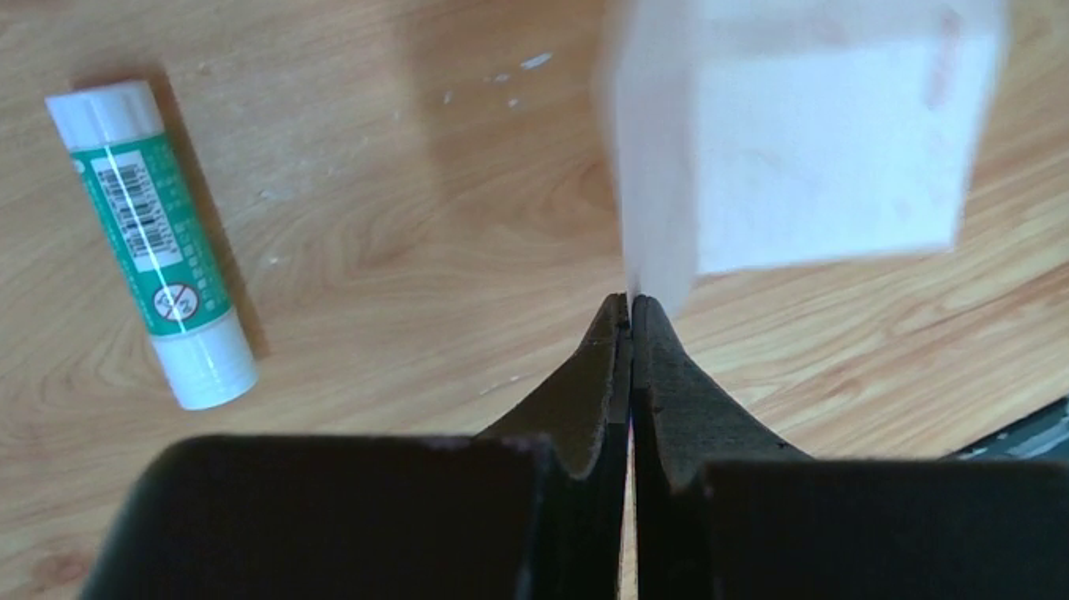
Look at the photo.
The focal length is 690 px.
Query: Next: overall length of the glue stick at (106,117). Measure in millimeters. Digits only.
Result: 81
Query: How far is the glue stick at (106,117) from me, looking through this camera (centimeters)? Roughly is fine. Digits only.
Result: 15
